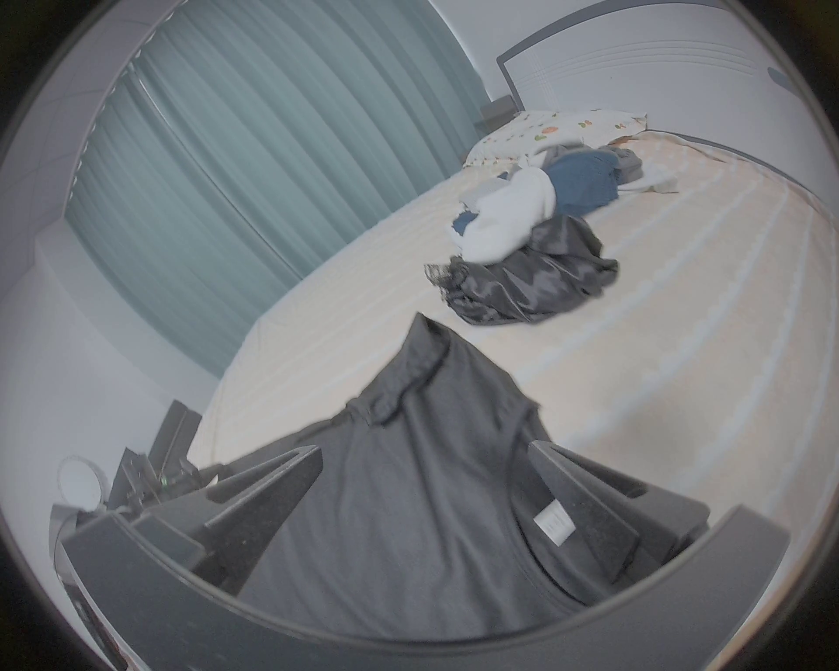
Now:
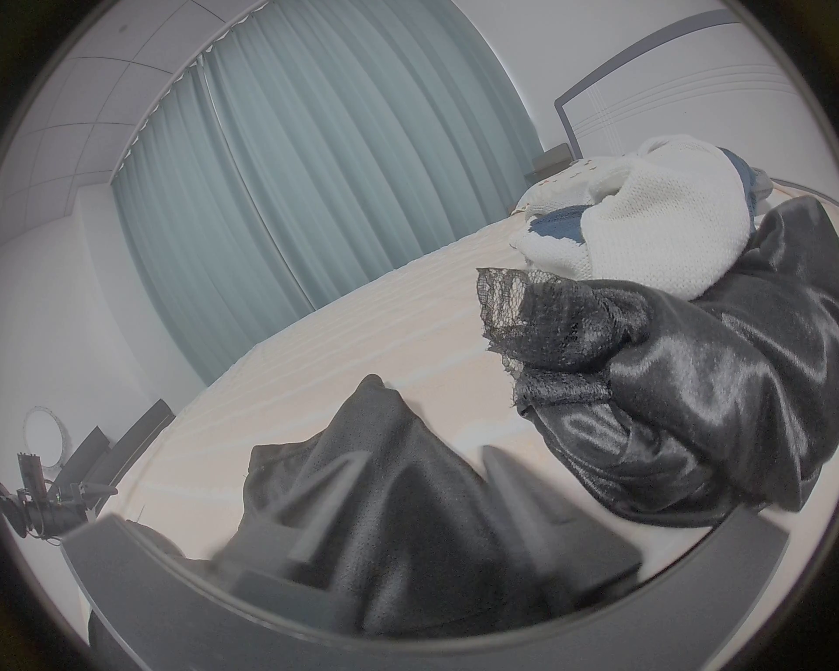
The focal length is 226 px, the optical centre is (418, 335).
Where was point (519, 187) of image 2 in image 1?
[470, 134]
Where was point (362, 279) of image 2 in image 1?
[337, 240]
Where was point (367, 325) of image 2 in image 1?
[368, 281]
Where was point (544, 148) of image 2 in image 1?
[491, 98]
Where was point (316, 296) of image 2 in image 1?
[299, 264]
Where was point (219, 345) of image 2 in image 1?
[215, 332]
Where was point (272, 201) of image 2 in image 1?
[238, 186]
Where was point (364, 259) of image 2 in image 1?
[335, 221]
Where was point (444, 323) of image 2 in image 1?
[417, 273]
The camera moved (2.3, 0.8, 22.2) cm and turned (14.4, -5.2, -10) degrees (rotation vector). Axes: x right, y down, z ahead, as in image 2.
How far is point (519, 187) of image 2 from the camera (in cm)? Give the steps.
Same point in image 1: (470, 134)
Lens distortion: too large to triangulate
Estimated depth ≈ 114.7 cm
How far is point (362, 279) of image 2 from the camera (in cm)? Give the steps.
Same point in image 1: (337, 240)
Lens distortion: too large to triangulate
Estimated depth ≈ 133.5 cm
